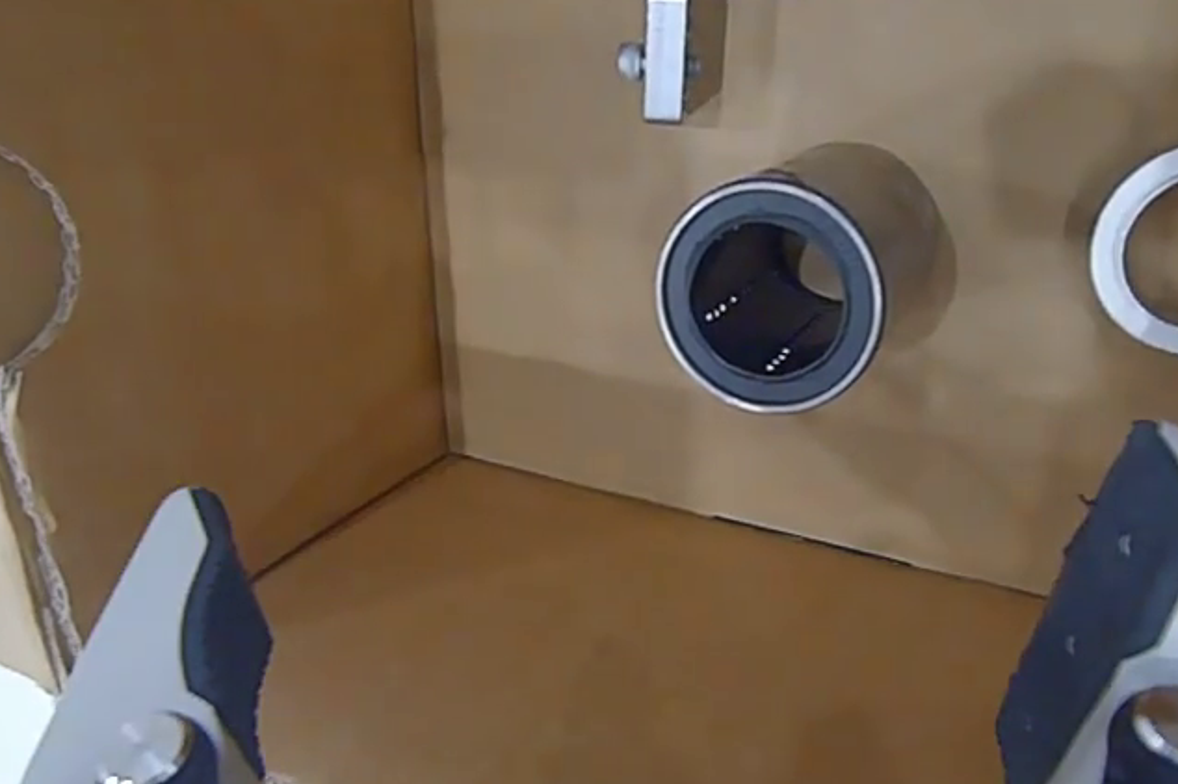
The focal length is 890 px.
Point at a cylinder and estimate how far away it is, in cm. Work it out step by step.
Pixel: (855, 223)
Edges: (759, 172), (848, 387)
Apparent size = √((848 − 759)² + (387 − 172)²) = 233 px
Real size ≈ 4.8 cm
Depth = focal length × real size / apparent size = 890 × 4.8 / 233 = 18.3 cm
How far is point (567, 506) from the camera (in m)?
0.306
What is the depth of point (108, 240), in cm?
20.0
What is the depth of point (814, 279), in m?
0.247
